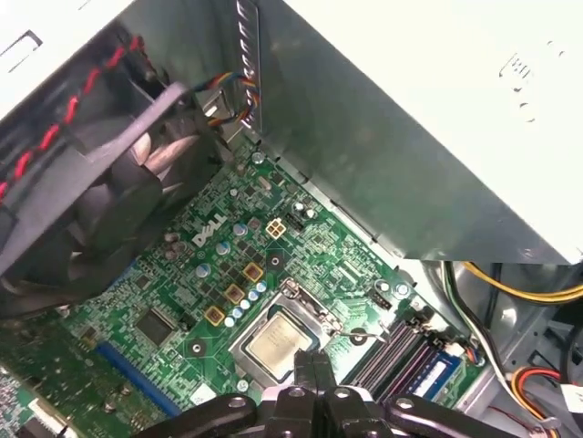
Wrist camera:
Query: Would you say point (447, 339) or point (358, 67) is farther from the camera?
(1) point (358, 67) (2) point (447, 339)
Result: 2
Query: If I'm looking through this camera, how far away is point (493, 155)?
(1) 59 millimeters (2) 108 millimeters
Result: 2
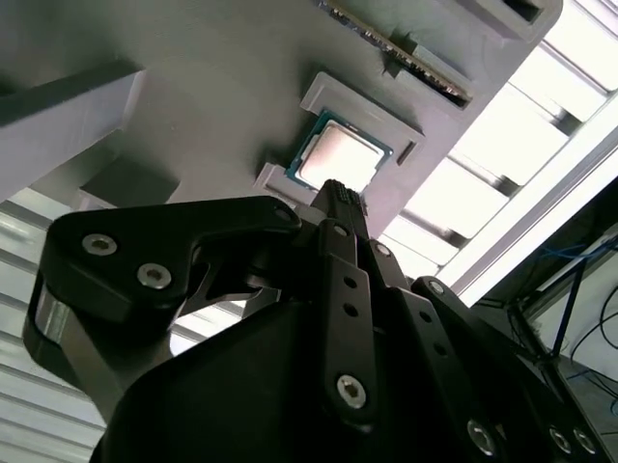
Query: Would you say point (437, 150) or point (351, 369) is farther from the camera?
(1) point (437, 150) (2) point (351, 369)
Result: 1
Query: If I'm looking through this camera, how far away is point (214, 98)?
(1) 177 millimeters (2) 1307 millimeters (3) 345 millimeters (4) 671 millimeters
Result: 1
